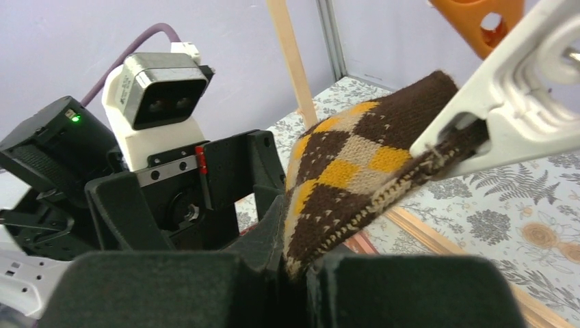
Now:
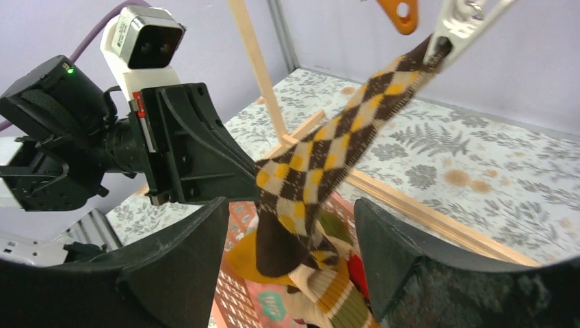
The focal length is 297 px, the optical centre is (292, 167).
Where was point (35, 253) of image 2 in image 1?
[39, 277]
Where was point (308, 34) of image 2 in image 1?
[360, 39]
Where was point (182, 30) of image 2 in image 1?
moved
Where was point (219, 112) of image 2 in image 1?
[255, 120]
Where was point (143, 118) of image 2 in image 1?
moved
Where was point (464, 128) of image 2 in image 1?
[552, 168]
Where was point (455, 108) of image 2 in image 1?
hidden
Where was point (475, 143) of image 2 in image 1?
[568, 189]
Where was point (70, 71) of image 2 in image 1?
moved
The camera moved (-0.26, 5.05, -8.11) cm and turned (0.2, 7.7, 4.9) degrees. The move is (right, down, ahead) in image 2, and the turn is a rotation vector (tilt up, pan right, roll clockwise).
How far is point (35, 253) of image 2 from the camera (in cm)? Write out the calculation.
Same point in image 1: (39, 277)
Lens distortion: small
With the camera's turn undone = (39, 277) rotated by (-0.2, -7.7, -4.9) degrees = (-27, 319)
Parallax in y = 319 - 253 = 66 px
Pixels from centre = 319 - 167 = 152 px
Depth = (focal length * move down - pixels from centre * move ahead) / parallax = (297 * 5.05 - 152 * (-8.11)) / 66 = (1499.85 - (-1232.72)) / 66 = 2732.57 / 66 = 41.4 cm
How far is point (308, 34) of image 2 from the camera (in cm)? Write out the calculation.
Same point in image 1: (360, 39)
Lens distortion: small
With the camera's turn undone = (360, 39) rotated by (-0.2, -7.7, -4.9) degrees = (308, 39)
Parallax in y = 39 - 34 = 5 px, too small to triangulate
Depth ≈ 86.7 cm
